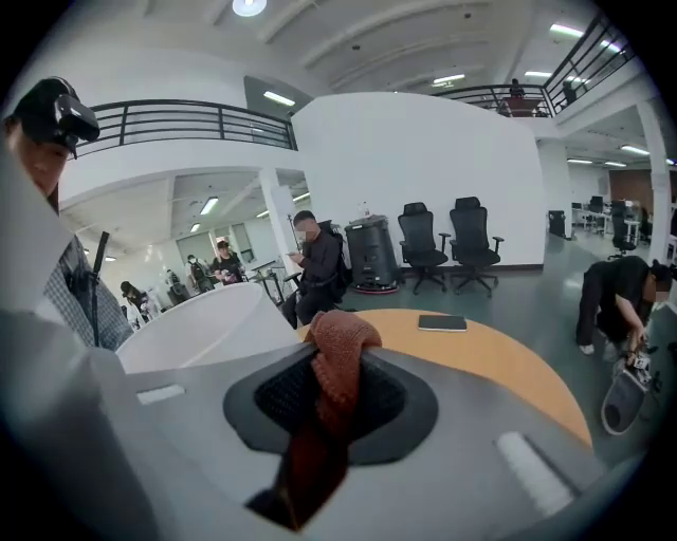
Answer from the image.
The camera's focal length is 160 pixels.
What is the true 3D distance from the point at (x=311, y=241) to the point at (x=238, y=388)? 1.43 metres
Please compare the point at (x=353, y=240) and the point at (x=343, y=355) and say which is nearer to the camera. the point at (x=343, y=355)
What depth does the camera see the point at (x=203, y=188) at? 2.28 metres
